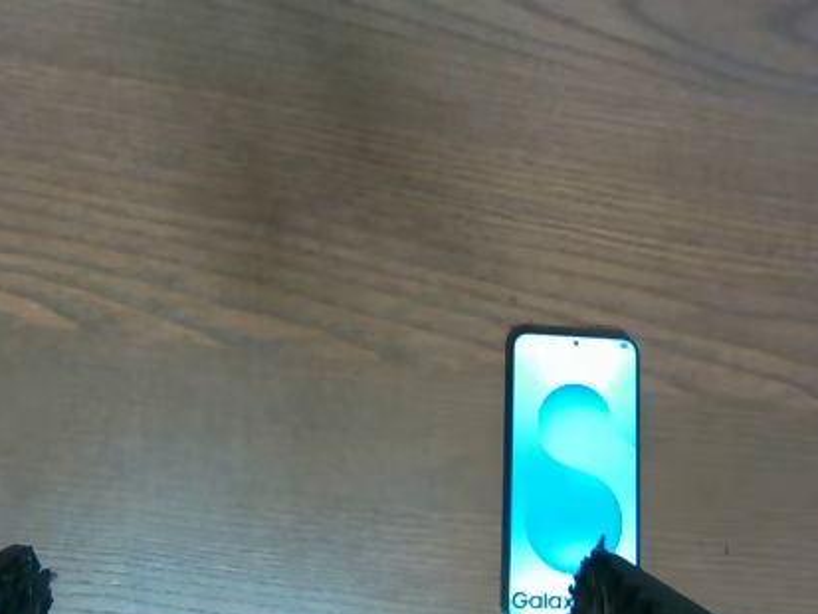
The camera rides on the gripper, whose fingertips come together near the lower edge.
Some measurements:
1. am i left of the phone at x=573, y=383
yes
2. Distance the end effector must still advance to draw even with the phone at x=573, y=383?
24.0 cm
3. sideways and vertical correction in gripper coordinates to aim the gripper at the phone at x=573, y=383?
right: 14.2 cm / down: 9.6 cm
